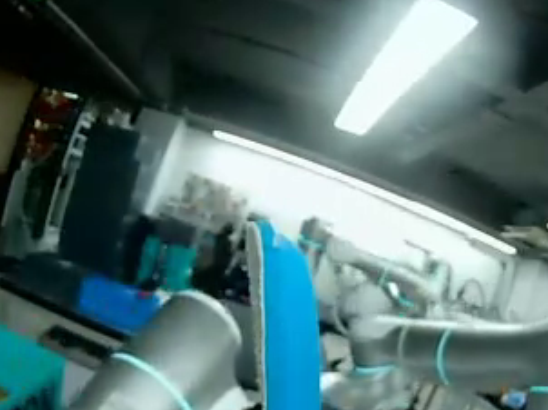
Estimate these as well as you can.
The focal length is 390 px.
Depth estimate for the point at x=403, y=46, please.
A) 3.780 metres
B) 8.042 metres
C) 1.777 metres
C)
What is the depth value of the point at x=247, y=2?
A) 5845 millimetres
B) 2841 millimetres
B)
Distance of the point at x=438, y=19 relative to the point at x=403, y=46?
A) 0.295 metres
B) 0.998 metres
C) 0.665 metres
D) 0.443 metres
A)
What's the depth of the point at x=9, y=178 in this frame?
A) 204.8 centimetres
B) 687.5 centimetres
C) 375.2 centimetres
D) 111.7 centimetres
C)
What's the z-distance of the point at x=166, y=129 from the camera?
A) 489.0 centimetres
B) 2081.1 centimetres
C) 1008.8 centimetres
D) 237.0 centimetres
A)
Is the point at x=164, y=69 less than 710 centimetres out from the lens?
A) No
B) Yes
B)
